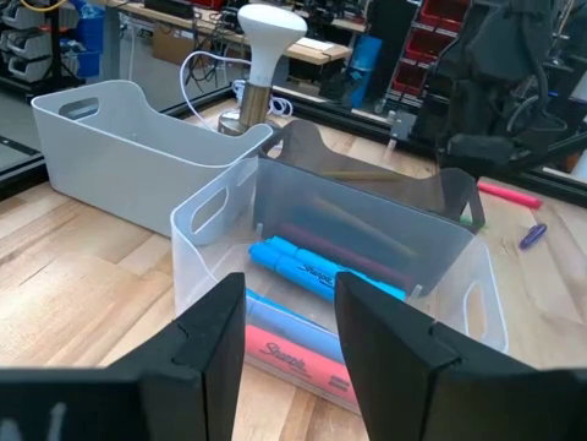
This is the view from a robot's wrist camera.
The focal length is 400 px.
the surface at x=383, y=178 observed depth: 441 millimeters
sensor-to-surface at x=422, y=287 distance: 350 millimeters
more distant: the surface at x=328, y=157 or the surface at x=585, y=143: The surface at x=585, y=143
the surface at x=22, y=98 ↔ the surface at x=422, y=287 distance: 3269 millimeters
distance between the surface at x=7, y=335 and the surface at x=328, y=157: 348 millimeters
the surface at x=155, y=188 camera depth: 313 millimeters
line length the surface at x=383, y=178 to the surface at x=585, y=143: 410 millimeters
sensor-to-surface at x=7, y=335 distance: 221 millimeters
